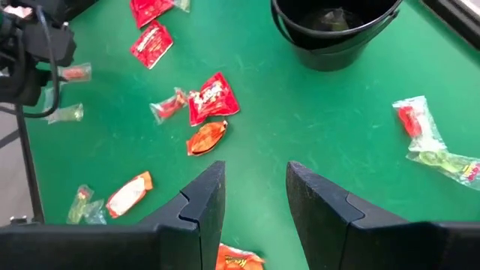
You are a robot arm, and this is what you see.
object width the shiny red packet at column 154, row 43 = 0.077 metres.
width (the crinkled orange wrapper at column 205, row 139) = 0.034 metres.
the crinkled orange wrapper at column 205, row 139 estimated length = 0.079 metres.
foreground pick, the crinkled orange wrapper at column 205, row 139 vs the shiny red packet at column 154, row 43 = The crinkled orange wrapper.
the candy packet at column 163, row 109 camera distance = 0.409 metres.
